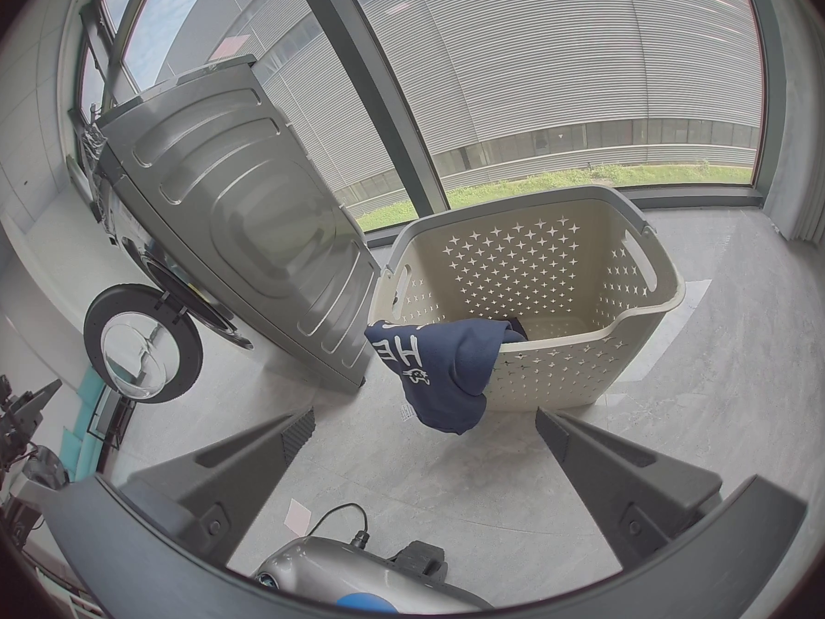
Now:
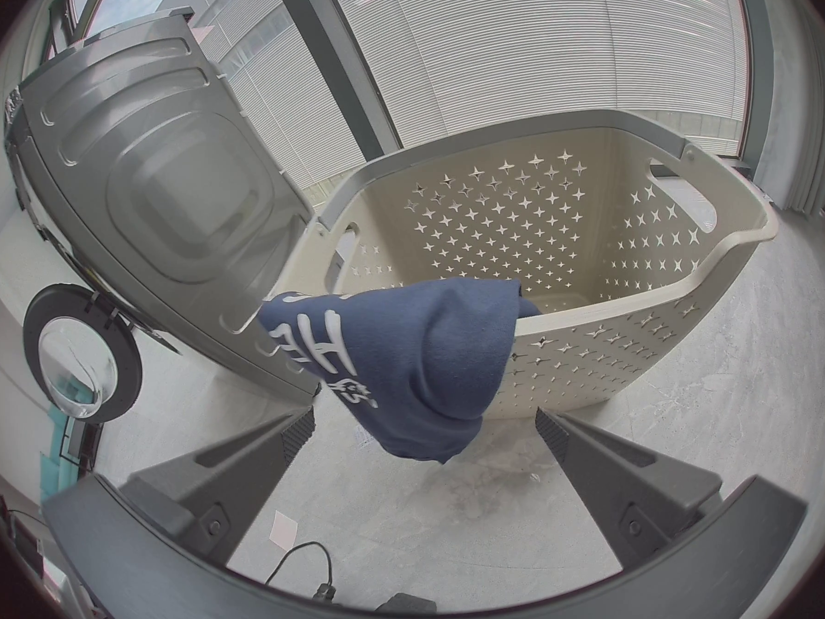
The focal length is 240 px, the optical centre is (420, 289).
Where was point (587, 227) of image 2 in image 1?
[581, 268]
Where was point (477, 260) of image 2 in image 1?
[496, 289]
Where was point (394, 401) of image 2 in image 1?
[440, 381]
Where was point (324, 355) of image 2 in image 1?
[406, 356]
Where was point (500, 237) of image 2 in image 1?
[513, 274]
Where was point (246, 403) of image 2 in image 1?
[295, 392]
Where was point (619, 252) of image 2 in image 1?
[604, 290]
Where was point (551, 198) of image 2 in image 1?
[552, 248]
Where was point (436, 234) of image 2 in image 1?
[465, 270]
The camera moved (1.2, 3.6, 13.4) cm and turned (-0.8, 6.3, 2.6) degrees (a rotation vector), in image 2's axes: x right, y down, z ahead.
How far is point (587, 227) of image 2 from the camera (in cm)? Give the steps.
Match in image 1: (581, 268)
Lens distortion: too large to triangulate
Depth by eye ≈ 31.8 cm
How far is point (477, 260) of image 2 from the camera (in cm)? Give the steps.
Match in image 1: (496, 289)
Lens distortion: small
With the camera's turn undone = (496, 289) rotated by (0.8, -6.3, -2.6) degrees = (468, 283)
Shift in y = 283 - 260 = 23 px
Pixels from centre = 283 - 289 = -6 px
Depth = (focal length × move down - pixels from centre × move ahead) / shift = (240 × 3.6 - (-6) × 13.4) / 23 = (864 - (-80.4)) / 23 = 944.4 / 23 = 41.1 cm
